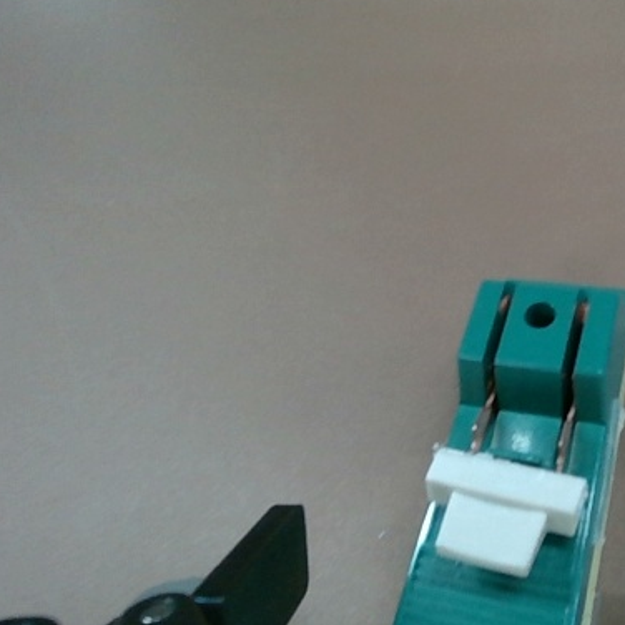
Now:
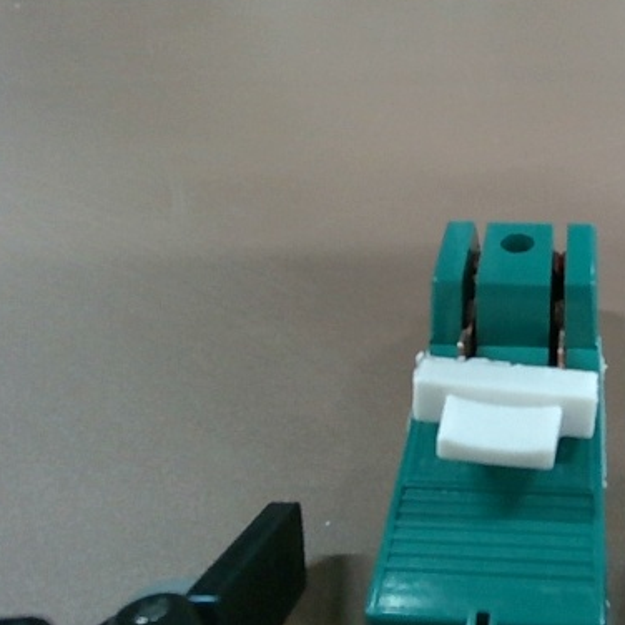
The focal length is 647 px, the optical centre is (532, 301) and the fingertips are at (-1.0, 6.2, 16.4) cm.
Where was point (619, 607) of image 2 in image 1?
out of view
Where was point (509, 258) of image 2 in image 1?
[529, 335]
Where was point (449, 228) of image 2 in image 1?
[483, 287]
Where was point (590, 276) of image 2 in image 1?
[599, 365]
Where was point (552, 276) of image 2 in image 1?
[568, 354]
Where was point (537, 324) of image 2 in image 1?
[554, 394]
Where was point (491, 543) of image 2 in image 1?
[481, 617]
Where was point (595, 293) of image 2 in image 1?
[604, 379]
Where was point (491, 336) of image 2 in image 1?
[511, 401]
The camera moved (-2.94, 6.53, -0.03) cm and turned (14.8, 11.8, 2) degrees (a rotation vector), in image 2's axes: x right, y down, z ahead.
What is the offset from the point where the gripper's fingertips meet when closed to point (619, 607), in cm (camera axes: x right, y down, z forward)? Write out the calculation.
In image 1: out of view, so can't triangulate
Estimated depth ≈ 14.5 cm
Right of the camera = (x - centre x) × depth / focal length = (619 - 532) × 14.5 / 647 = 1.9 cm
Down from the camera = (y - centre y) × depth / focal length = (607 - 301) × 14.5 / 647 = 6.9 cm
From the fingertips = (right, down, depth) - fingertips = (1.9, 6.9, 14.5) - (-1.0, 6.2, 16.4) = (2.9, 0.7, -1.9) cm
Would closing now pinch that exact spot? maybe
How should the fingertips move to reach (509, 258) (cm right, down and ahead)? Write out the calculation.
In image 1: (529, 335)
Lens distortion: small
Corrected for the turn = (529, 335) rotated by (-14.8, -11.8, -2) degrees = (394, 515)
Disparity in y = 515 - 258 = 257 px
Pixels from centre = 515 - 301 = 214 px
Depth = (focal length × move down - pixels from centre × move ahead) / disparity = (647 × 6.53 - 214 × (-0.03)) / 257 = (4224.91 - (-6.42)) / 257 = 4231.33 / 257 = 16.5 cm
Right of the camera = (x - centre x) × depth / focal length = (509 - 532) × 16.5 / 647 = -0.6 cm
Down from the camera = (y - centre y) × depth / focal length = (258 - 301) × 16.5 / 647 = -1.1 cm
From the fingertips = (right, down, depth) - fingertips = (-0.6, -1.1, 16.5) - (-1.0, 6.2, 16.4) = (0.4, -7.3, 0.1) cm
Would closing now pinch that exact spot? no
